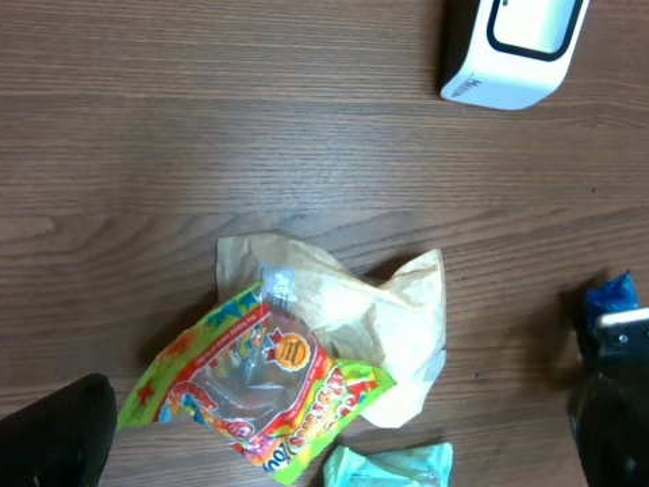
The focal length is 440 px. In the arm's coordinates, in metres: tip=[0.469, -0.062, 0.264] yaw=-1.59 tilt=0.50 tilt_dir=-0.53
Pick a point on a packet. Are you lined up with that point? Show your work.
Packet: pixel (246, 374)
Spot straight below the gripper: (258, 287)
Gap right in the image ≈ -0.008 m
Gap up in the image ≈ -0.057 m
Image right, in the arm's axes = (cos(yaw), sin(yaw)) = (cos(-1.59), sin(-1.59)) = (-0.019, -1.000)
Image up, in the arm's axes = (-sin(yaw), cos(yaw)) = (1.000, -0.019)
Move = gap right * image right + gap up * image up = -0.008 * (-0.019, -1.000) + (-0.057) * (1.000, -0.019) = (-0.057, 0.009) m
Target = tip + move = (0.469, -0.062) + (-0.057, 0.009) = (0.412, -0.053) m
Length of the move = sqrt((-0.057)^2 + 0.009^2) = 0.058 m
Lined up (within 0.02 m)? 0.058 >= 0.02, so no
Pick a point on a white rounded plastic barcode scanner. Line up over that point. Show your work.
White rounded plastic barcode scanner: pixel (510, 35)
Spot straight below the gripper: (258, 287)
Gap right in the image ≈ 0.183 m
Gap up in the image ≈ 0.186 m
Image right, in the arm's axes = (cos(yaw), sin(yaw)) = (cos(-1.59), sin(-1.59)) = (-0.019, -1.000)
Image up, in the arm's axes = (-sin(yaw), cos(yaw)) = (1.000, -0.019)
Move = gap right * image right + gap up * image up = 0.183 * (-0.019, -1.000) + 0.186 * (1.000, -0.019) = (0.183, -0.187) m
Target = tip + move = (0.469, -0.062) + (0.183, -0.187) = (0.652, -0.249) m
Length of the move = sqrt(0.183^2 + (-0.187)^2) = 0.262 m
Lined up before the move (within 0.02 m)? 0.262 >= 0.02, so no
